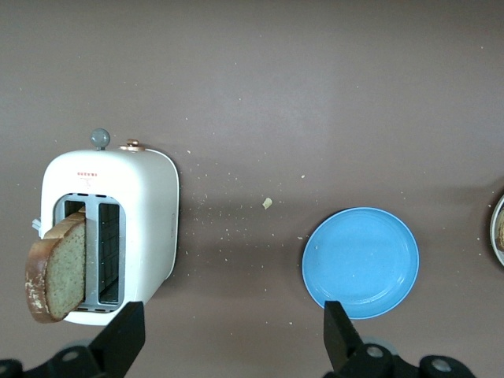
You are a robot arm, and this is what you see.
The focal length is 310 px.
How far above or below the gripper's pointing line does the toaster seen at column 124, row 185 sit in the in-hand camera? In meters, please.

Up 0.053 m

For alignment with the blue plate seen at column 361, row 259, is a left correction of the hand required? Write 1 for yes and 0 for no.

0

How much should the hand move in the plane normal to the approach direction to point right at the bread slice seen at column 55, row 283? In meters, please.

Left 0.200 m, then down 0.047 m

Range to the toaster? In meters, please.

0.358 m

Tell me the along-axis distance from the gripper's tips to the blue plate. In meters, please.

0.359 m

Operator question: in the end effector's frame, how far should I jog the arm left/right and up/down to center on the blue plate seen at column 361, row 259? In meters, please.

Right 0.195 m, then down 0.086 m

